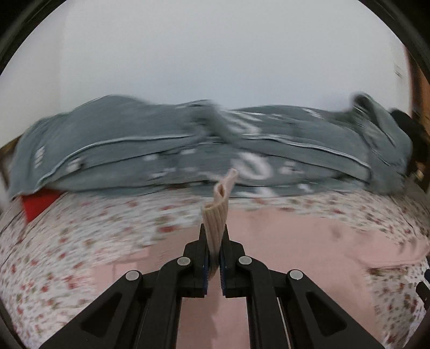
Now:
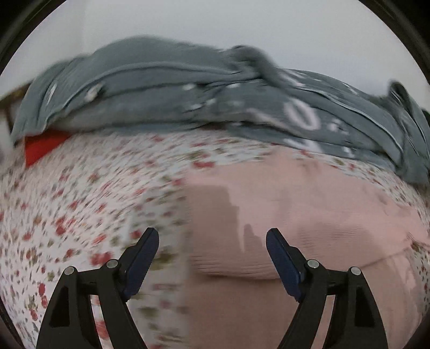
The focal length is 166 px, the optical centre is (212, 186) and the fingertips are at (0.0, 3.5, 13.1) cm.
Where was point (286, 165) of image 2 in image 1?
[235, 220]
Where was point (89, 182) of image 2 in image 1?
[87, 246]
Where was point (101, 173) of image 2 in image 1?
[95, 238]
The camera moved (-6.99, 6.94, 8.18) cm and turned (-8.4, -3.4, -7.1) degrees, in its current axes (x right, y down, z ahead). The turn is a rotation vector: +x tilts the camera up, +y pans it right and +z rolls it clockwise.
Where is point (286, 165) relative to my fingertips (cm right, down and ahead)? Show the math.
Match in image 1: (235, 220)
Lens distortion: too large to triangulate
Estimated depth ≈ 26.8 cm
Right of the camera ≈ 13.0 cm
Down from the camera ≈ -3.8 cm
From the fingertips = (right, down, depth) - fingertips = (13.0, -3.8, 26.8) - (0.0, 3.5, 13.1) = (13.0, -7.3, 13.7) cm
Between the fingers? no
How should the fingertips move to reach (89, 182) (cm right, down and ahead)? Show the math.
Match in image 1: (87, 246)
Lens distortion: too large to triangulate
Estimated depth ≈ 23.9 cm
Right of the camera ≈ -22.3 cm
Down from the camera ≈ -0.8 cm
From the fingertips = (right, down, depth) - fingertips = (-22.3, -0.8, 23.9) - (0.0, 3.5, 13.1) = (-22.3, -4.3, 10.8) cm
Between the fingers? no
